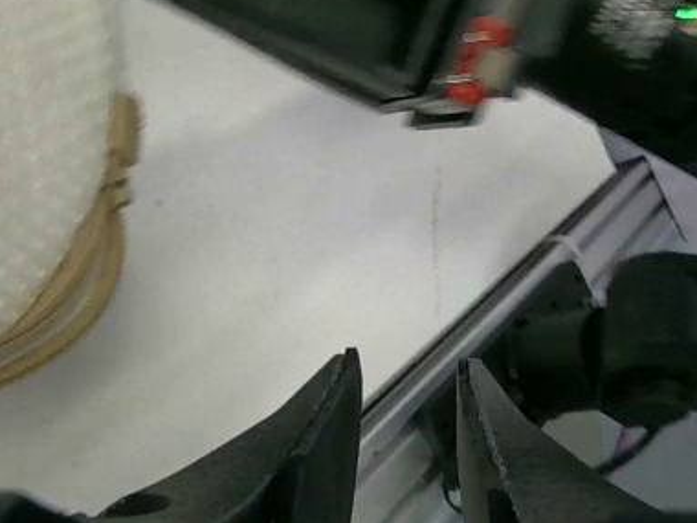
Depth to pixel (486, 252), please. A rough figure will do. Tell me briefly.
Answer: Approximately 48 cm.
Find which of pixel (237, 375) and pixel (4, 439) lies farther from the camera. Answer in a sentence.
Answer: That's pixel (237, 375).
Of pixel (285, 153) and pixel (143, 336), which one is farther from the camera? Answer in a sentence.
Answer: I'd go with pixel (285, 153).
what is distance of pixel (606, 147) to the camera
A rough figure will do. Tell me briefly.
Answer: Roughly 64 cm.
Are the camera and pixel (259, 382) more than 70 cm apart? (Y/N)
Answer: N
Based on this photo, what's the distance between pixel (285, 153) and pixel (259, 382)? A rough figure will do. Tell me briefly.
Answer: Close to 12 cm.
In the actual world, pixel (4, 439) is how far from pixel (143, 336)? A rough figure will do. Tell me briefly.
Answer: Looks like 7 cm.
